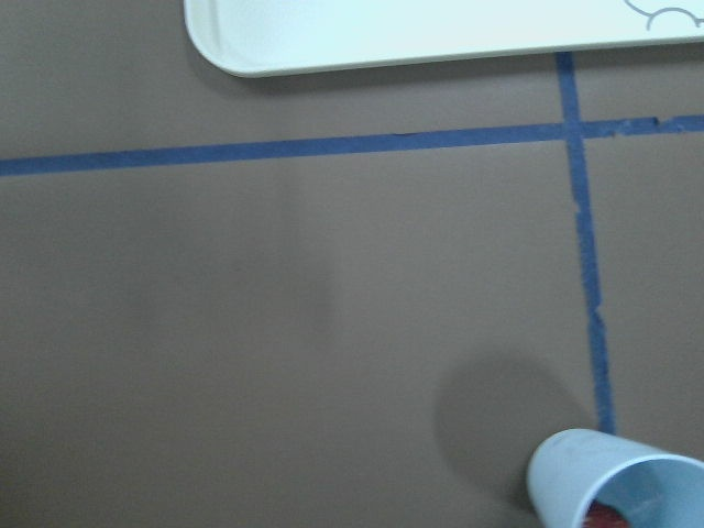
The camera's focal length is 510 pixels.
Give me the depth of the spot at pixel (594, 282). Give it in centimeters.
28.8 cm

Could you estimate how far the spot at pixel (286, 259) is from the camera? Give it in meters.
0.291 m

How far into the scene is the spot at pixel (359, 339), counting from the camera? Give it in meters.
0.288 m

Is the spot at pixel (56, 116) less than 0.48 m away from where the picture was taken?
yes

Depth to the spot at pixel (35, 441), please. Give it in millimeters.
288 mm

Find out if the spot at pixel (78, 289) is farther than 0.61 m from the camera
no

